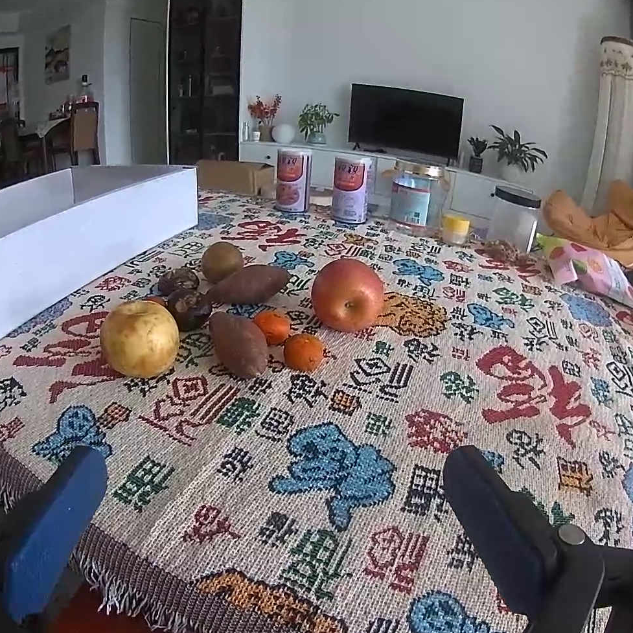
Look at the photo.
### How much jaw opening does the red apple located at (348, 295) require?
The red apple located at (348, 295) measures 0.066m across.

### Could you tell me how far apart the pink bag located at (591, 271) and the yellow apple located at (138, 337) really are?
The distance separating the pink bag and the yellow apple located at (138, 337) is roughly 0.641m.

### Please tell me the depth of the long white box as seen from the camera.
In this image, the depth of the long white box is roughly 0.369m.

